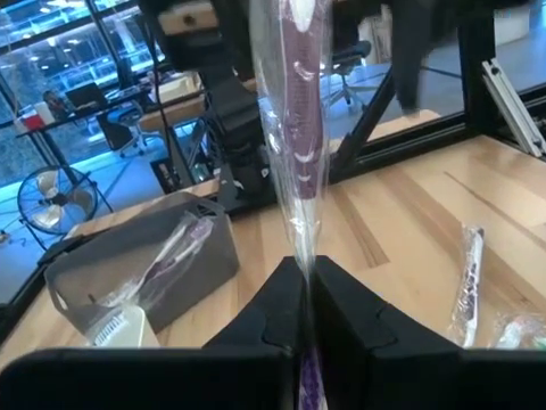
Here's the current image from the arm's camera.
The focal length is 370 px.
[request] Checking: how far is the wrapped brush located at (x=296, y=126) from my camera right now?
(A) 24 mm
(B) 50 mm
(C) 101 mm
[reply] (C)
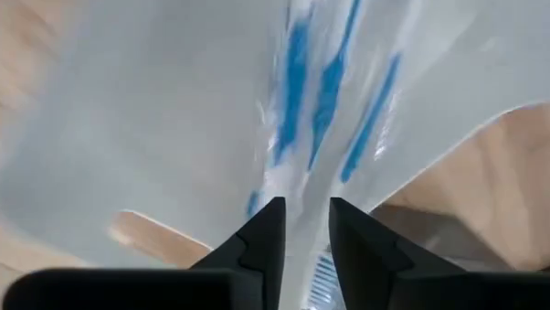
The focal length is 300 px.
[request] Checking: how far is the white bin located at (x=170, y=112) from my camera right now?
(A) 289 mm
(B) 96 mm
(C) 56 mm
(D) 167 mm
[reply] (D)
